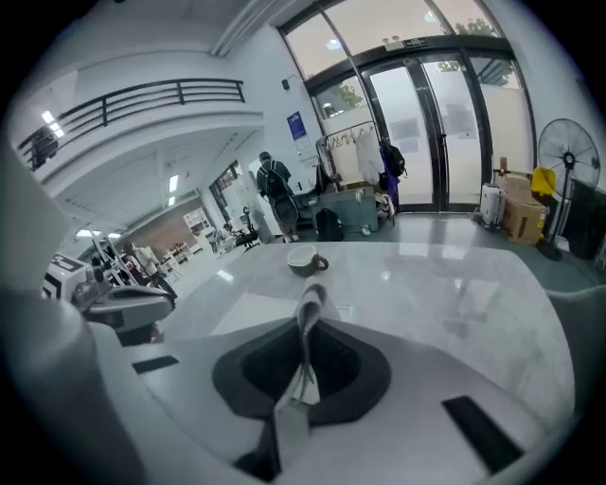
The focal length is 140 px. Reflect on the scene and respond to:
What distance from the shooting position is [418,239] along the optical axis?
1.54m

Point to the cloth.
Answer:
[310, 308]

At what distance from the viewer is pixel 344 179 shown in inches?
95.59

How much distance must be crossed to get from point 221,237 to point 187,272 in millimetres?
1743

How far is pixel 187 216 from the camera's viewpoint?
5.05 m

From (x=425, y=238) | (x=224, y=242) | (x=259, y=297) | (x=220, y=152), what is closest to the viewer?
(x=259, y=297)

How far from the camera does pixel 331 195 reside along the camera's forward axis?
6.865 ft

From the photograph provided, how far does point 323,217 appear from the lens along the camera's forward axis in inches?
79.08

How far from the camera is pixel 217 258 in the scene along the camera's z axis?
4101 mm

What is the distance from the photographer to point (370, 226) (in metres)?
2.00

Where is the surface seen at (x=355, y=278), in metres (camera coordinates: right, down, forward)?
(0.132, 0.084, 0.362)

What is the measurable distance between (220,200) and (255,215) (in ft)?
10.21

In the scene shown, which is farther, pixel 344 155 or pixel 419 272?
pixel 344 155

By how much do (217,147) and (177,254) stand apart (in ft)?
15.62

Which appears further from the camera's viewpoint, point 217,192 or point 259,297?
point 217,192

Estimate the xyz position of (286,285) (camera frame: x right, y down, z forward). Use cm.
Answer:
(-5.8, 11.9, 42.4)

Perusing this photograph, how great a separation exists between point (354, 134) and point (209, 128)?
2281 millimetres

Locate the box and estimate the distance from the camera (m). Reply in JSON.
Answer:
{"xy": [253, 314], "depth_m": 0.260}

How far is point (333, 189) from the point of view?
2.44 m
